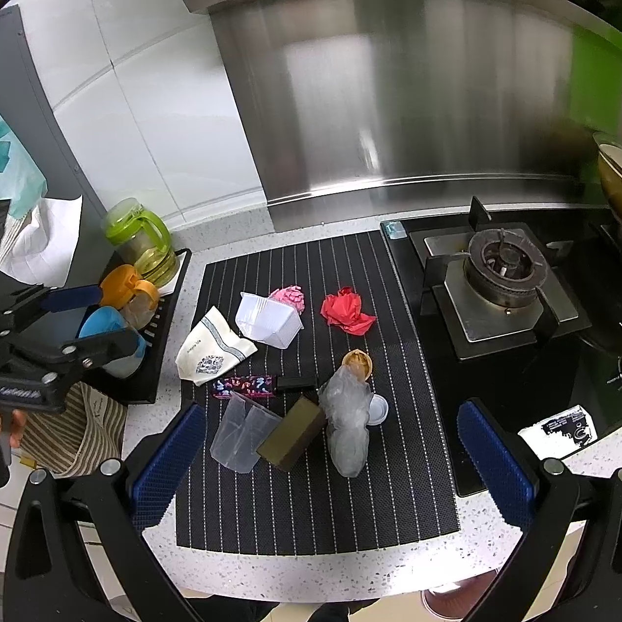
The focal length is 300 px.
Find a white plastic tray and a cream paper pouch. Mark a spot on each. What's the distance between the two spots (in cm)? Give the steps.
White plastic tray: at (269, 317), depth ~ 33.9 cm
Cream paper pouch: at (215, 354), depth ~ 34.8 cm
Gap across the image ~ 8.3 cm
Depth gap = 34.8 - 33.9 = 0.9 cm
Straight-line distance = sqrt(gap across the image**2 + depth gap**2) = sqrt(8.3**2 + 0.9**2) = 8.3 cm
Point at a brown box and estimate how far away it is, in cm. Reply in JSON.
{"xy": [293, 433], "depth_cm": 25.5}
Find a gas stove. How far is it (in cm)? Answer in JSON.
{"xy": [502, 285], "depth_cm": 32.4}
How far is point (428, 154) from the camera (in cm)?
40.1
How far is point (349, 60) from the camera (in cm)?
29.2
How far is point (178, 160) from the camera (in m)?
0.388
